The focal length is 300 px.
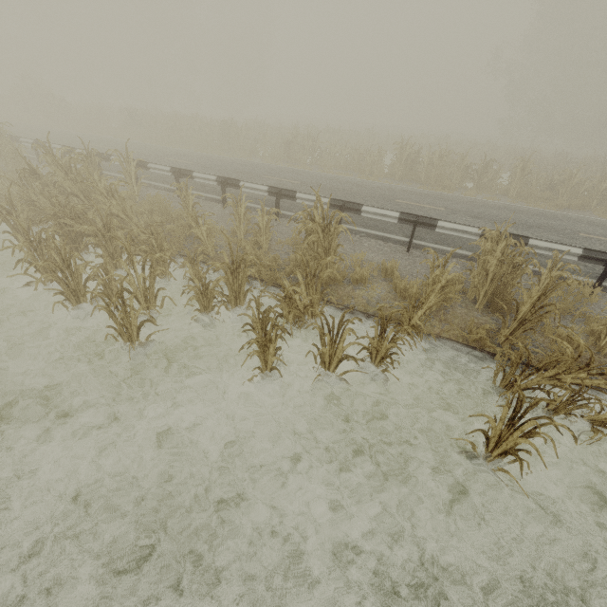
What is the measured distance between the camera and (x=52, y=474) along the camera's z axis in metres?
3.64

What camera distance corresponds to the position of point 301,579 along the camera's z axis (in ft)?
9.85

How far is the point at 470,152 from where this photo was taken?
82.1 ft

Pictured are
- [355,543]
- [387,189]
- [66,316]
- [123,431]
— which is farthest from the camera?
[387,189]

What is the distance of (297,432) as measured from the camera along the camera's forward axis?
14.3ft

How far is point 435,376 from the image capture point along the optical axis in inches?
208

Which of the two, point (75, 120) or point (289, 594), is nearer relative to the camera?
point (289, 594)

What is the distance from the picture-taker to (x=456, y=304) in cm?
605

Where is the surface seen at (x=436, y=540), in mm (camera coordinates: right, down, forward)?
(1478, 2624, 3365)

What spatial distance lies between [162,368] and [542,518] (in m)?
5.66

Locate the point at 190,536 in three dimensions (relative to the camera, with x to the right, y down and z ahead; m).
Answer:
(-1.21, 2.48, 3.23)

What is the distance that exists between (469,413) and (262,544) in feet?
11.7

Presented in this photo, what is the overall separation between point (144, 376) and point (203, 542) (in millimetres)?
2729

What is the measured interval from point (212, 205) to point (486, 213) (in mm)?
9626

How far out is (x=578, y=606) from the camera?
299 cm

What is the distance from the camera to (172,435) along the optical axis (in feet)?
13.7

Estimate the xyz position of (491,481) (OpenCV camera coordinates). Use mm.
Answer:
(2455, 2319, 3957)

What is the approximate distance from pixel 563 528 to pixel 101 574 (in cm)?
504

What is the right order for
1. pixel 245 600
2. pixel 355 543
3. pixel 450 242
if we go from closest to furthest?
pixel 245 600, pixel 355 543, pixel 450 242

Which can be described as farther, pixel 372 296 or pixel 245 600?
pixel 372 296

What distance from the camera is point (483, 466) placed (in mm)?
3775

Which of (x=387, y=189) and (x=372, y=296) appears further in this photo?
(x=387, y=189)
